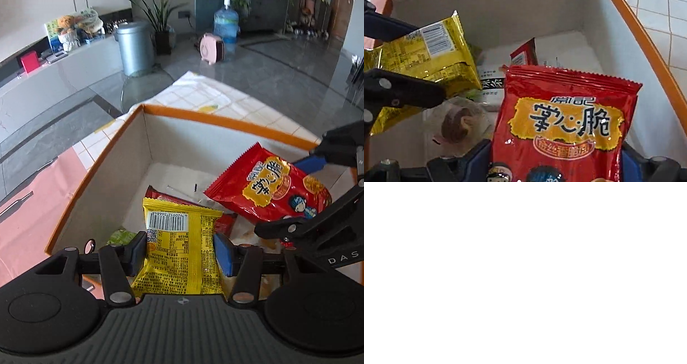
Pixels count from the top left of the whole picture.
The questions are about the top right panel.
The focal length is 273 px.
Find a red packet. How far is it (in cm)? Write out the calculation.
Position in the image: (525, 53)
Opposite edges: (512, 52), (535, 51)
Size in the image = sqrt((535 - 512)**2 + (52 - 51)**2) = 23 px
True size ~ 2.7 cm
Depth = focal length * true size / size in the image = 273 * 2.7 / 23 = 32.0 cm
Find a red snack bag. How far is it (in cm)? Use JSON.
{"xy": [565, 133], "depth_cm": 12.8}
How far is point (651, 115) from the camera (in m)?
0.203
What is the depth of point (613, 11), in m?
0.239
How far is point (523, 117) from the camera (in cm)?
13.5
